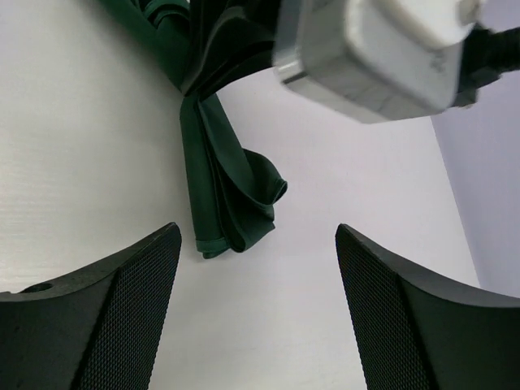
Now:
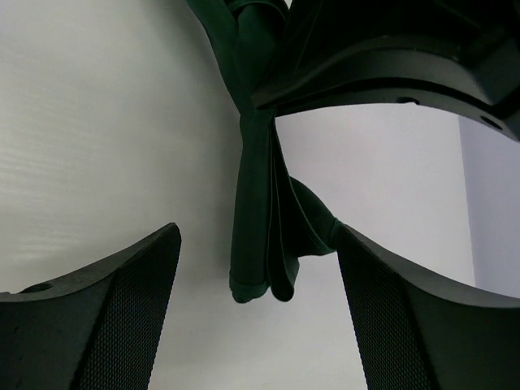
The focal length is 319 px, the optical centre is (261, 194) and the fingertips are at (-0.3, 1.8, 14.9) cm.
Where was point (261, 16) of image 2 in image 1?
[175, 24]
